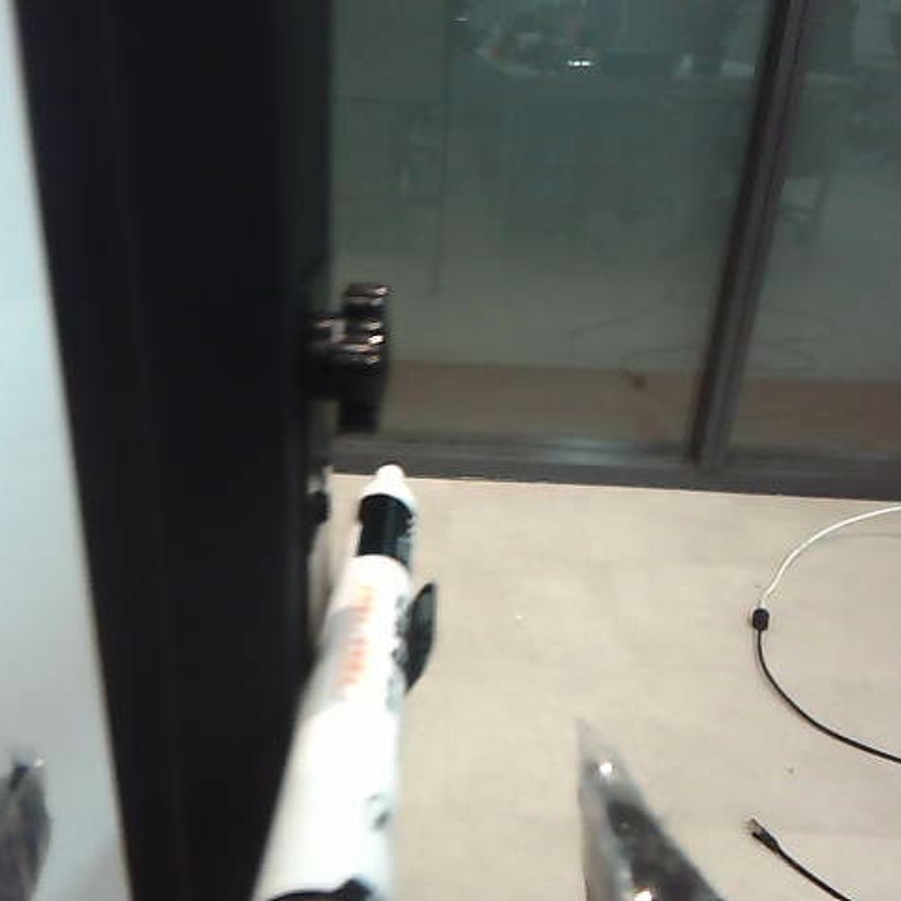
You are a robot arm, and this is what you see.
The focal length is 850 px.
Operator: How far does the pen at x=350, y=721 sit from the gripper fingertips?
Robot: 2.0 cm
